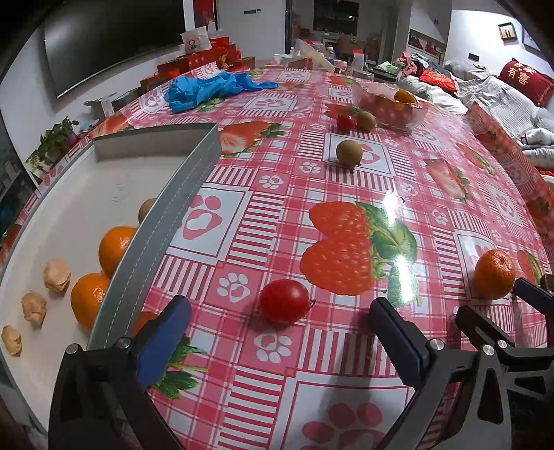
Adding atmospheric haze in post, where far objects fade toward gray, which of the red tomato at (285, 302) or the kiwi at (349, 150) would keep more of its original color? The red tomato.
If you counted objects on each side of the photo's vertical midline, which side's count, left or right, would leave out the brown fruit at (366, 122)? Left.
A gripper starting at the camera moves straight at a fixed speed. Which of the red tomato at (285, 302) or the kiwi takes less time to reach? The red tomato.
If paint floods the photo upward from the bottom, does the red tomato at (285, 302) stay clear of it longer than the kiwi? No.
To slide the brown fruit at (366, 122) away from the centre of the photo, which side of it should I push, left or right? Left.
